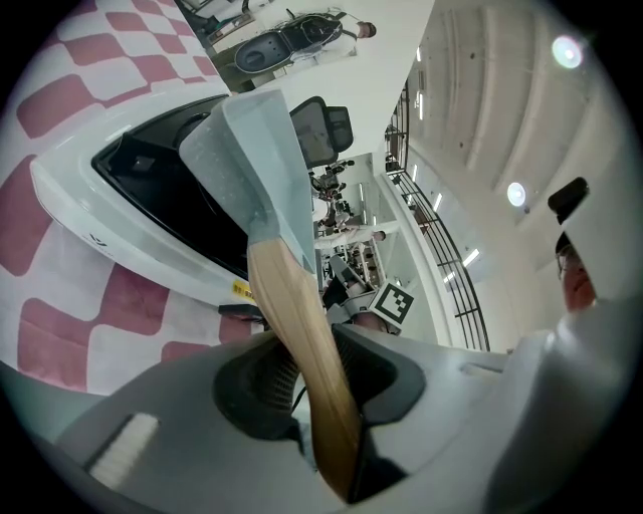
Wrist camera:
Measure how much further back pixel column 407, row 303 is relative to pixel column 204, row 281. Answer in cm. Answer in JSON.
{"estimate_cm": 12.6}
